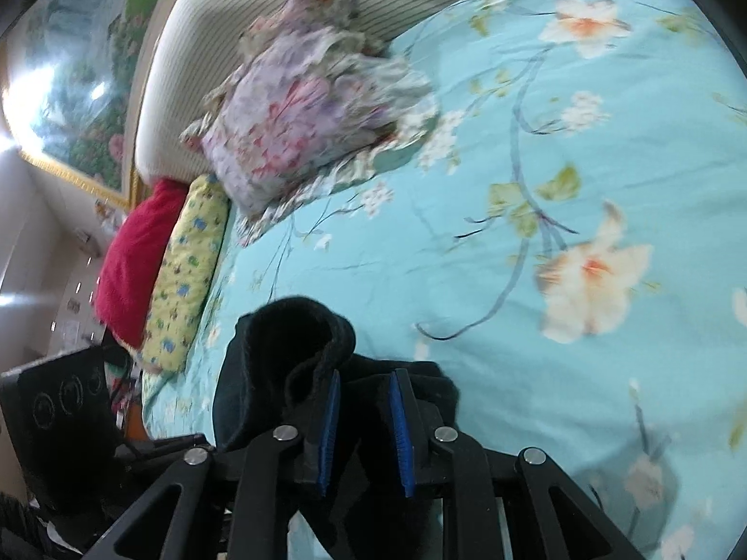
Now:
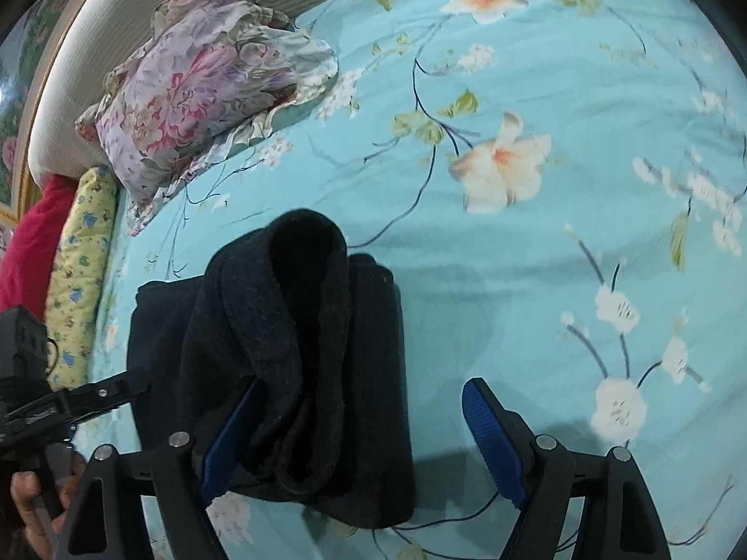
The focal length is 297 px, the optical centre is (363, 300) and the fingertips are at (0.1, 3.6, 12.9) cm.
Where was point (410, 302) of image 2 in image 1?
[467, 417]
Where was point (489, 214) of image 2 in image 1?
[562, 343]
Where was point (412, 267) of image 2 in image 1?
[476, 381]
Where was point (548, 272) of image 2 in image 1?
[596, 430]
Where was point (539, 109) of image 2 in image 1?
[646, 203]
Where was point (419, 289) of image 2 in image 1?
[478, 407]
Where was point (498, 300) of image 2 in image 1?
[541, 442]
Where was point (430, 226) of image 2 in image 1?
[501, 344]
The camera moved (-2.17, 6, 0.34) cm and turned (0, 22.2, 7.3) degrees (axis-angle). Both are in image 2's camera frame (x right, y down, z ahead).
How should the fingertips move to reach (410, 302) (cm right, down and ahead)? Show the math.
Same point in image 1: (467, 417)
Lens distortion: too large to triangulate
Depth by eye: about 15.9 cm
Right of the camera = (x - centre x) * depth / focal length = (410 - 363) * 15.9 / 297 = 2.5 cm
Down from the camera = (y - centre y) * depth / focal length = (302 - 300) * 15.9 / 297 = 0.1 cm
Offset = (right, down, depth) - fingertips = (2.5, 0.1, 15.9) - (0.1, 3.6, 12.9) = (2.4, -3.5, 3.0) cm
Between the fingers? no
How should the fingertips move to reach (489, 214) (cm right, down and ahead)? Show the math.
Same point in image 1: (562, 343)
Lens distortion: too large to triangulate
Depth by eye: about 14.8 cm
Right of the camera: about 6.9 cm
Down from the camera: about -4.8 cm
Offset = (right, down, depth) - fingertips = (6.9, -4.8, 14.8) - (0.1, 3.6, 12.9) = (6.8, -8.4, 1.9) cm
Between the fingers? no
